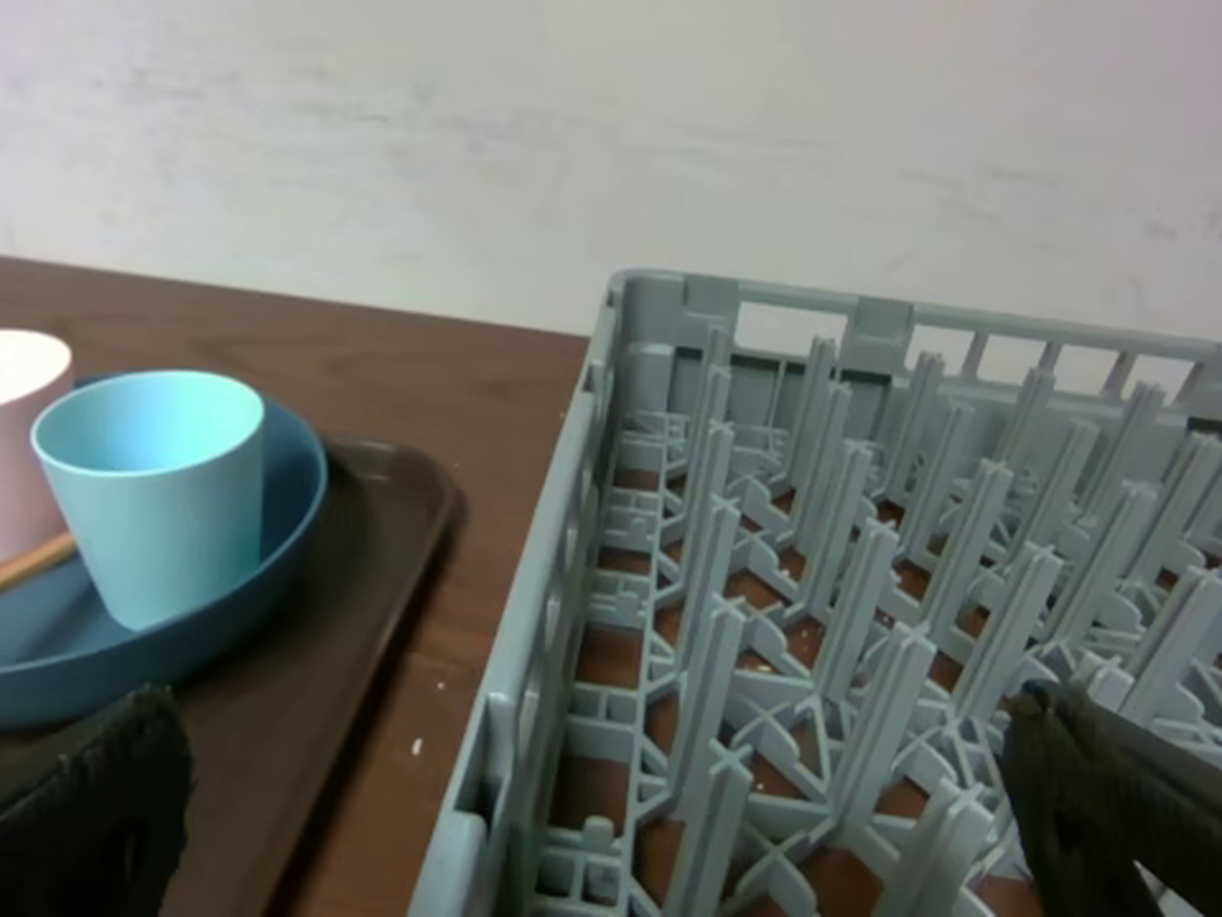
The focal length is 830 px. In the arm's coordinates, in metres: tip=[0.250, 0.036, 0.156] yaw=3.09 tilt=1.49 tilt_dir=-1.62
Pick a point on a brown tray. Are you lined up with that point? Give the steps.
Brown tray: at (271, 701)
Going straight down, the gripper lands: below the picture
Offset right in the picture ≈ -0.106 m
Offset up in the picture ≈ 0.154 m
Picture right, in the arm's axes = (cos(yaw), sin(yaw)) = (cos(3.09), sin(3.09)) = (-0.999, 0.052)
Picture up, in the arm's axes = (-sin(yaw), cos(yaw)) = (-0.052, -0.999)
Move = offset right × picture right + offset up × picture up = -0.106 × (-0.999, 0.052) + 0.154 × (-0.052, -0.999) = (0.098, -0.159) m
Goal = tip + move = (0.250, 0.036) + (0.098, -0.159) = (0.348, -0.123) m
Distance to move = √(0.098² + (-0.159)²) = 0.187 m
Lined up (within 0.02 m)? 0.187 ≥ 0.02, so no
